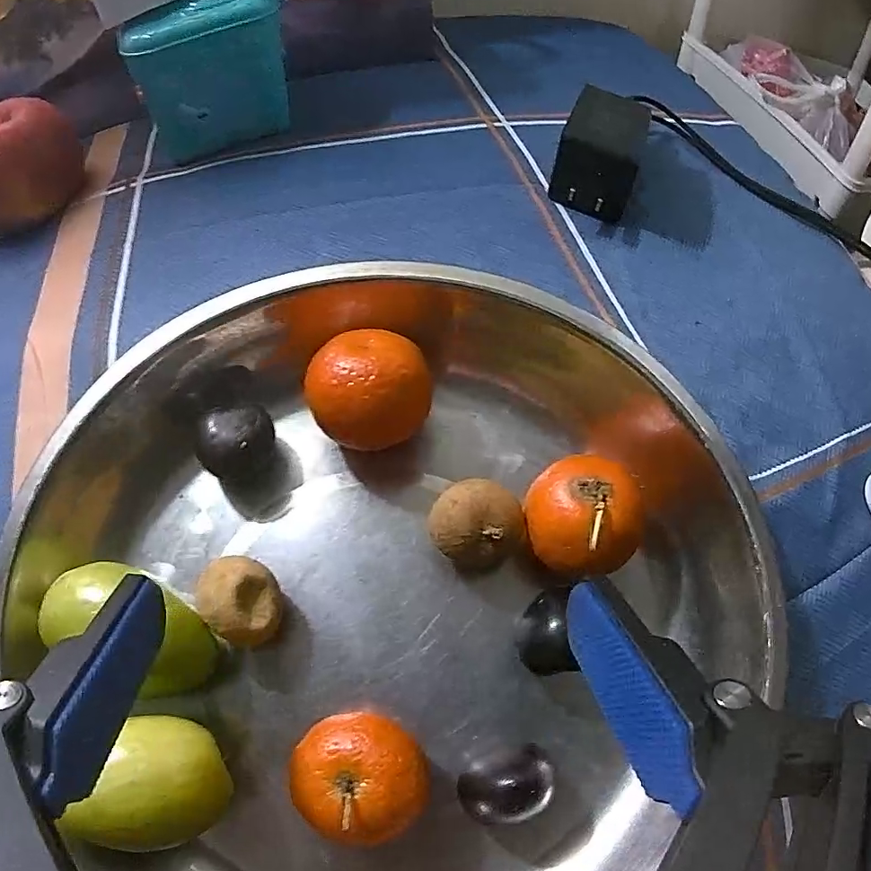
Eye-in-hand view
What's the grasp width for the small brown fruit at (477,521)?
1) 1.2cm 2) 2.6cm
2
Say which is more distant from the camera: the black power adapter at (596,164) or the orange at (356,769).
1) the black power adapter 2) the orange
1
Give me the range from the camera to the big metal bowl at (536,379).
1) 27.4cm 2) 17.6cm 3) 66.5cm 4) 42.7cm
2
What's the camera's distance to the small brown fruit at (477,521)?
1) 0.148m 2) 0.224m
1
